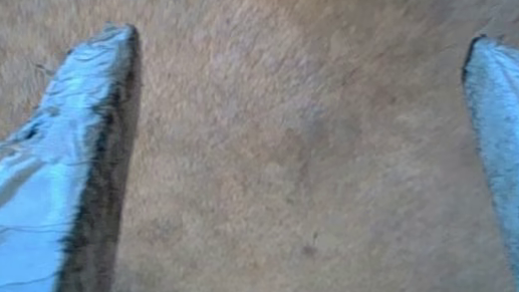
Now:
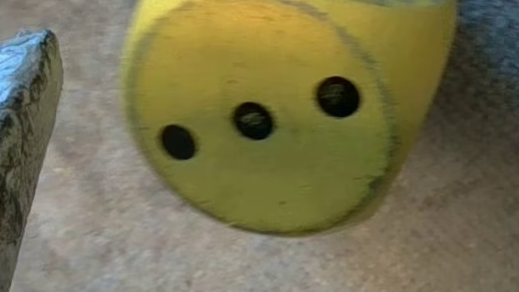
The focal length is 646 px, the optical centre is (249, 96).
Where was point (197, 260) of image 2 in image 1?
out of view
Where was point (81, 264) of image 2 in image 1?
out of view
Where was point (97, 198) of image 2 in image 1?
out of view
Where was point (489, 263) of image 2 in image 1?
out of view
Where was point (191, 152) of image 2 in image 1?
out of view
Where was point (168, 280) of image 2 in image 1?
out of view
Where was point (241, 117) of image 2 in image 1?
out of view
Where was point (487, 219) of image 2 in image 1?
out of view
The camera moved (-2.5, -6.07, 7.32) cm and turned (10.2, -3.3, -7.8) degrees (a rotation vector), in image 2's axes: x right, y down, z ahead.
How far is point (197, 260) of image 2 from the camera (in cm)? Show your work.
Match in image 1: out of view, so can't triangulate
Depth by eye ≈ 19.1 cm
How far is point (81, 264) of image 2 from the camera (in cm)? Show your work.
Match in image 1: out of view, so can't triangulate
Depth by eye ≈ 20.7 cm
